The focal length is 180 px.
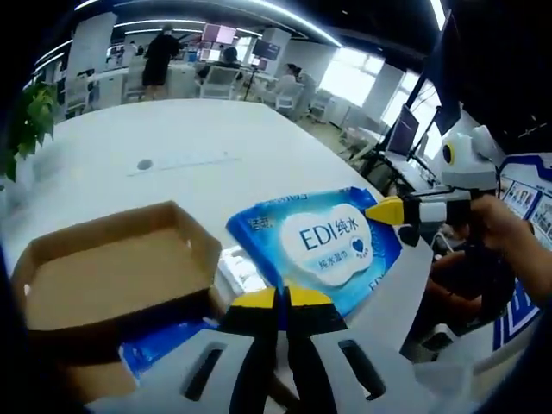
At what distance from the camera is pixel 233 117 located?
0.669 metres

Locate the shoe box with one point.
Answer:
(111, 276)

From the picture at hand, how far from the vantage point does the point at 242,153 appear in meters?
0.479

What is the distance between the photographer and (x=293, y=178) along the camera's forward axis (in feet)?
1.557

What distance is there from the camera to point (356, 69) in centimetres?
372.4

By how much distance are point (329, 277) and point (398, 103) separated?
198.74 inches

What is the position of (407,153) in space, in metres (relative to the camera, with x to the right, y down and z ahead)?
(0.673, -0.282, 0.788)

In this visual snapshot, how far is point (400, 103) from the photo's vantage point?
332.0 centimetres

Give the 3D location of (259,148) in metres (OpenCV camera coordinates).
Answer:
(-0.071, -0.171, 0.530)

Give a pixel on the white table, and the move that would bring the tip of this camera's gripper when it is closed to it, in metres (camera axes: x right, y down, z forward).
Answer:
(216,138), offset (-0.198, -0.252, 0.373)

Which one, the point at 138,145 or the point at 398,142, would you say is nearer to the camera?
the point at 138,145

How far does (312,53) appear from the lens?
4.249 metres

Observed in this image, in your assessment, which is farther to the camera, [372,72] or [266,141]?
[372,72]

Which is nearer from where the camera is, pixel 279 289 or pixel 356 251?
pixel 279 289

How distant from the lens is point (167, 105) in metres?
0.596

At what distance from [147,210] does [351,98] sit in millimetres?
5298

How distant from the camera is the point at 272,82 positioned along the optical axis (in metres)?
2.746

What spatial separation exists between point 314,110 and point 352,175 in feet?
14.035

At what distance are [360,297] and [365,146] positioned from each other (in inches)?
92.25
